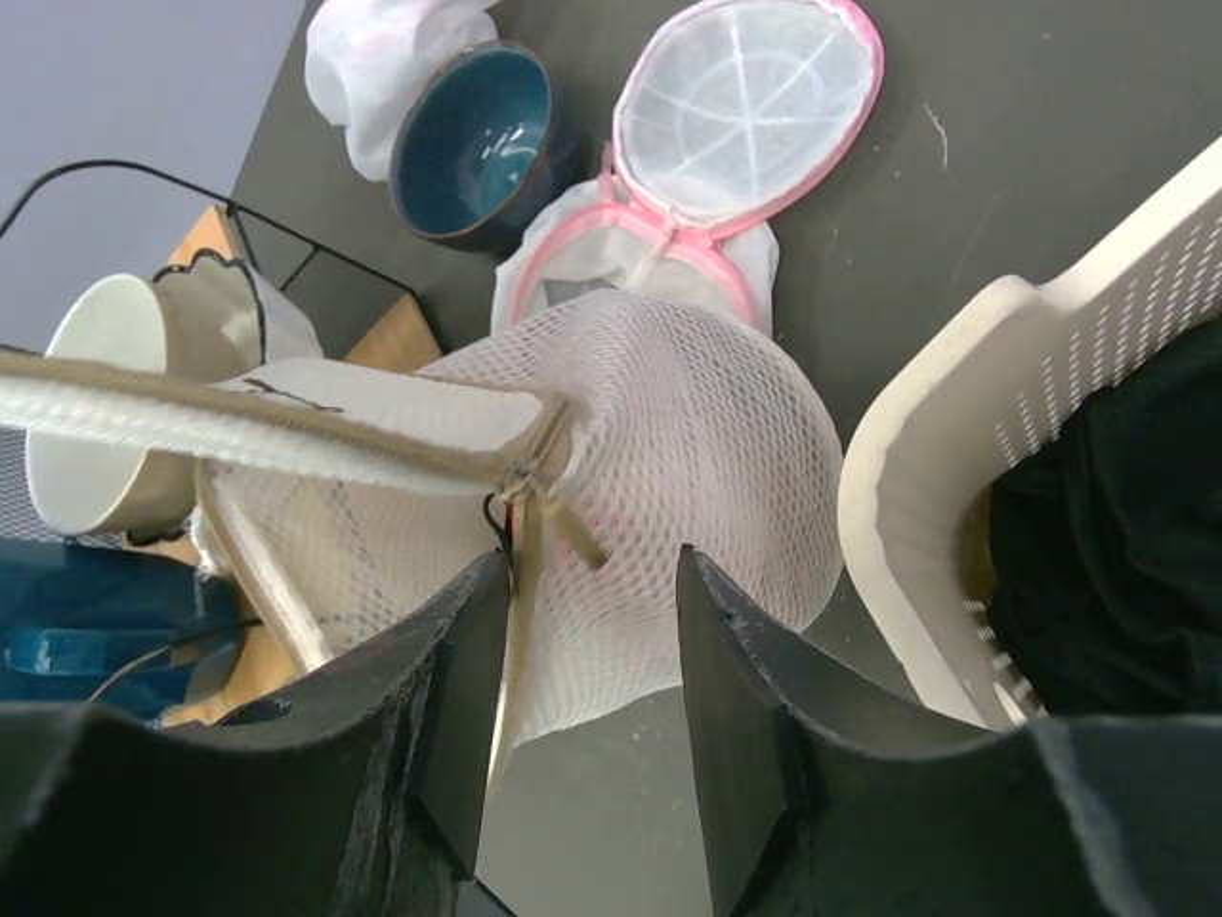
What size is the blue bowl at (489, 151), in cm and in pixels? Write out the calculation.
Actual size ~ 13.3 cm
Edge pixels: (409, 226), (551, 84)
Apparent size = sqrt((551 - 409)**2 + (226 - 84)**2) = 201 px
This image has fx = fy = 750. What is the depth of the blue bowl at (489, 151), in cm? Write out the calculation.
Depth = focal length * actual size / apparent size = 750 * 13.3 / 201 = 49.6 cm
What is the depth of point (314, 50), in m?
0.534
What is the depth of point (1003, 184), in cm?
37.4
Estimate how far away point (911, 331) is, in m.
0.385
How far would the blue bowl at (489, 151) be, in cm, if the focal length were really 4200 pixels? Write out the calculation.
Depth = focal length * actual size / apparent size = 4200 * 13.3 / 201 = 277.9 cm
